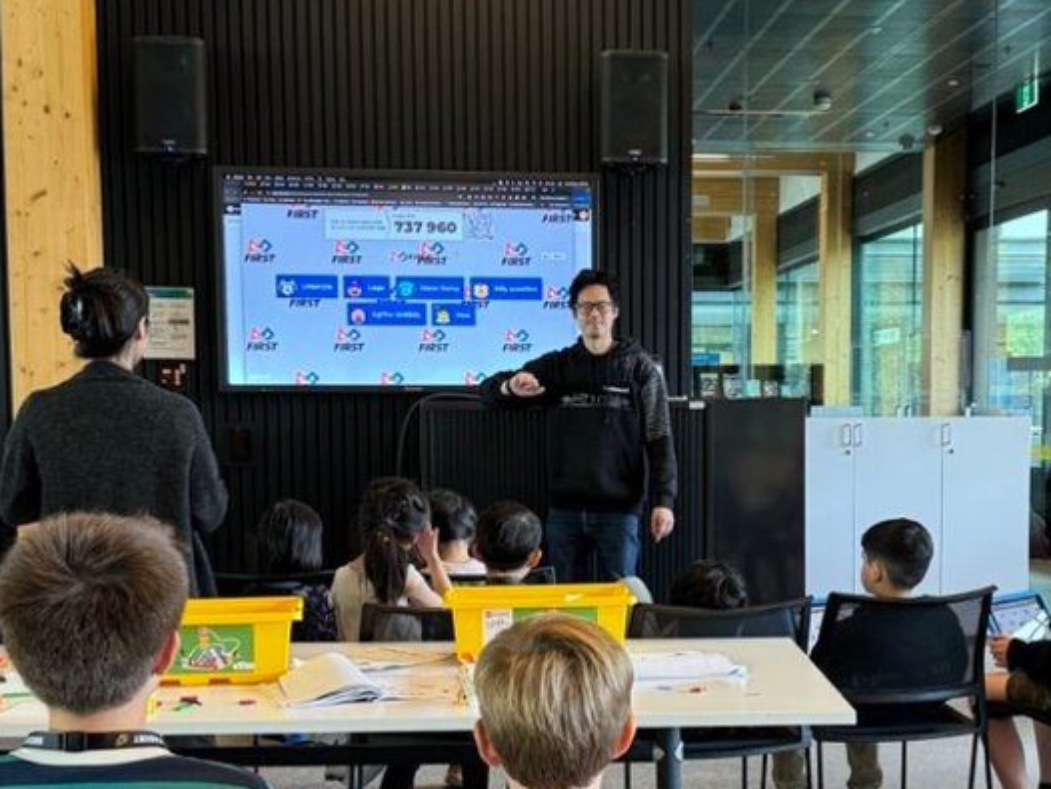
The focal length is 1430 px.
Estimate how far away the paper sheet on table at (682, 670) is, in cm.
292.8
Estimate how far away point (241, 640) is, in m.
2.89
